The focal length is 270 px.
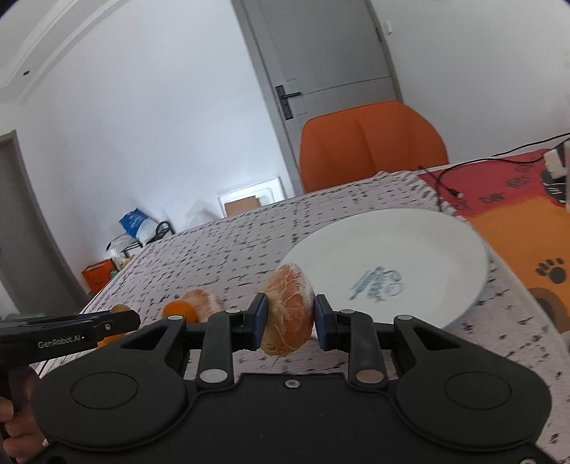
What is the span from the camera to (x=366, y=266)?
284 millimetres

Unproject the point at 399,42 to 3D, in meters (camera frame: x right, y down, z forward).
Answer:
(0.621, -1.127, 1.154)

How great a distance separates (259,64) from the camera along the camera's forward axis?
56.66 inches

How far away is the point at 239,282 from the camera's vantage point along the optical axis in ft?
1.116

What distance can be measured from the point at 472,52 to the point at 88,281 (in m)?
3.248

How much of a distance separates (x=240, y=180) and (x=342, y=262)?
5.288 ft

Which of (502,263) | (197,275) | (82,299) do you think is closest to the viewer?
(502,263)

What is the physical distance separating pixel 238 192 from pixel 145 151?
802 mm

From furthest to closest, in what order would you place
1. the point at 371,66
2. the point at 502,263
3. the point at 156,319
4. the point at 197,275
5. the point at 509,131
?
the point at 371,66
the point at 509,131
the point at 197,275
the point at 156,319
the point at 502,263

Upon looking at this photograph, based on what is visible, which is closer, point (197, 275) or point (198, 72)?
point (197, 275)

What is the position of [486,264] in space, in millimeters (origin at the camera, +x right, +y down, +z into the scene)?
(157, 23, 173)

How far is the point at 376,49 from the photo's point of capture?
135.8cm

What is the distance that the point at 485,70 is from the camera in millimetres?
614

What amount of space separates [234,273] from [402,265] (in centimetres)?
22.2

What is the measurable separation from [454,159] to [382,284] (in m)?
1.204

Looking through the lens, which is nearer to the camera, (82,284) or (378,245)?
(378,245)

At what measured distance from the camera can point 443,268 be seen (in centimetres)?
22.6

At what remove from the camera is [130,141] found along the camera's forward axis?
167.0cm

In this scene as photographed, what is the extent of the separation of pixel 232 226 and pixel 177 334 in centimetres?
48.3

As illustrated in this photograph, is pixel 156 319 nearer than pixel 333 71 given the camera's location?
Yes

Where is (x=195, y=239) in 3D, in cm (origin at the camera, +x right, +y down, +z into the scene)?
(-21.0, 0.7, 54.7)

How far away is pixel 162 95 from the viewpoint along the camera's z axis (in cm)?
152.9

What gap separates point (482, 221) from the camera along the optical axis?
0.294 metres
